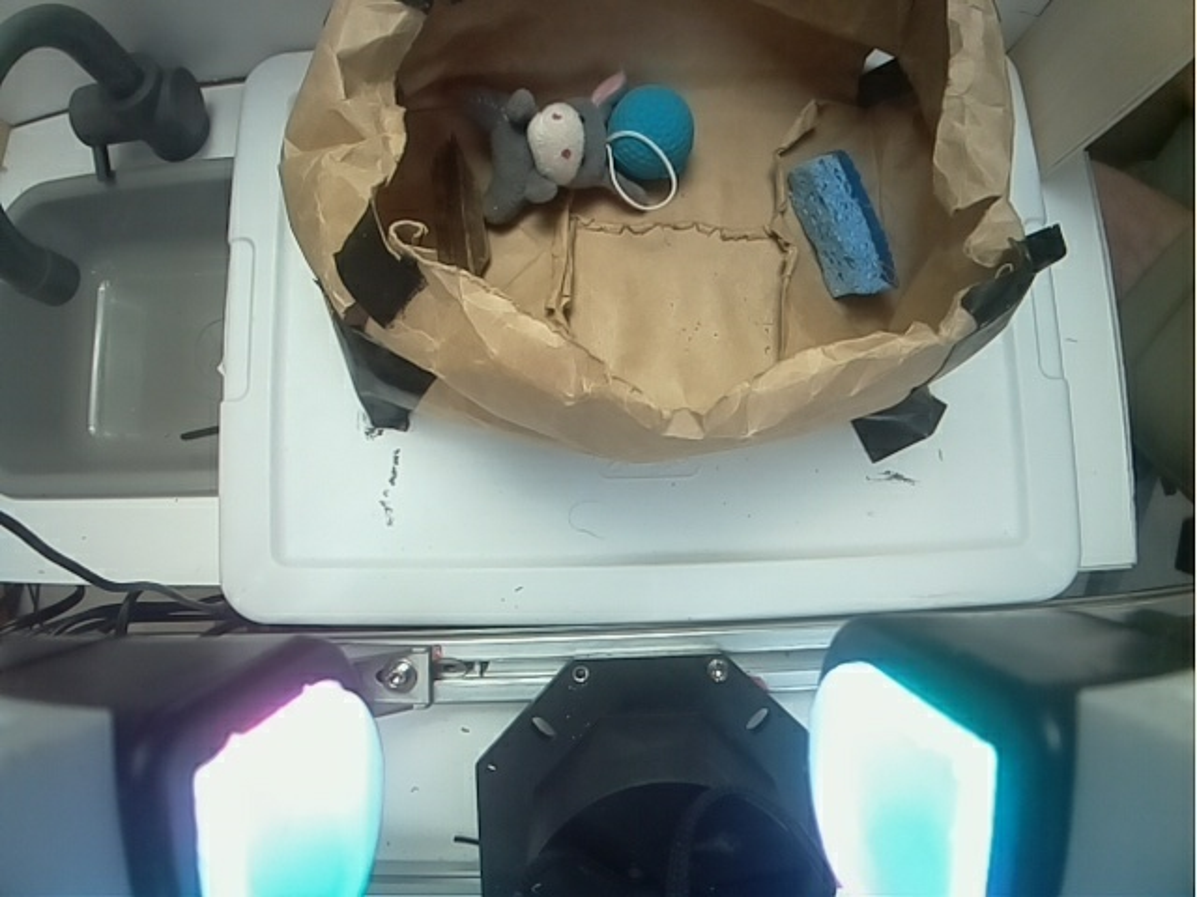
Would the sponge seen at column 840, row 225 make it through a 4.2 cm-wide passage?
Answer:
yes
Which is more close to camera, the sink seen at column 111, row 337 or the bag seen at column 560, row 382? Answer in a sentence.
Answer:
Of the sink seen at column 111, row 337 and the bag seen at column 560, row 382, the shallower in depth is the bag.
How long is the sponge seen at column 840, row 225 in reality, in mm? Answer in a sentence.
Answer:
The physical length of the sponge seen at column 840, row 225 comes to roughly 67 mm.
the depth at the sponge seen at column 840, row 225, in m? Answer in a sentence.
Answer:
In camera coordinates, the sponge seen at column 840, row 225 has a depth of 0.272 m.
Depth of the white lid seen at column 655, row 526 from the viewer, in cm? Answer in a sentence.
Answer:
The distance from the camera to the white lid seen at column 655, row 526 is 28.9 cm.
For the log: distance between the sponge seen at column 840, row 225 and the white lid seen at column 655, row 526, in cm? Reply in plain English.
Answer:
Straight-line distance, the sponge seen at column 840, row 225 to the white lid seen at column 655, row 526: 16.0 cm.
